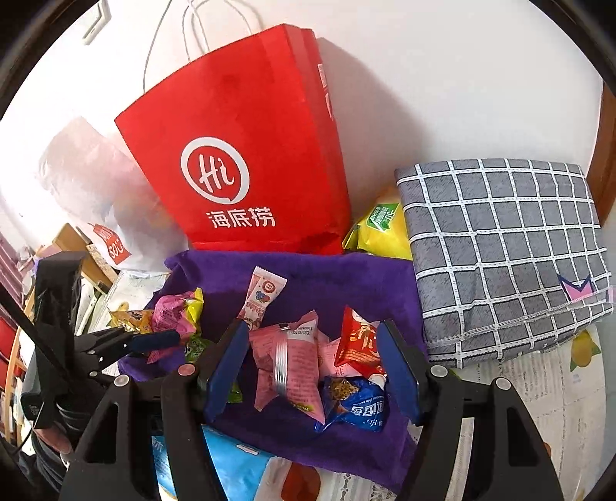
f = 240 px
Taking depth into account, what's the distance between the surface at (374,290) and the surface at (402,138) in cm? 19.5
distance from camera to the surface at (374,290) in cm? 24.6
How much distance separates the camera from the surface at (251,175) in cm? 21.3
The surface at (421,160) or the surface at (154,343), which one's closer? surface at (154,343)
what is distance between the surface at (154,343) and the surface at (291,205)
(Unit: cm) 20.0
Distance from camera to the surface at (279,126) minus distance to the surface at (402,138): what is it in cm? -8.7
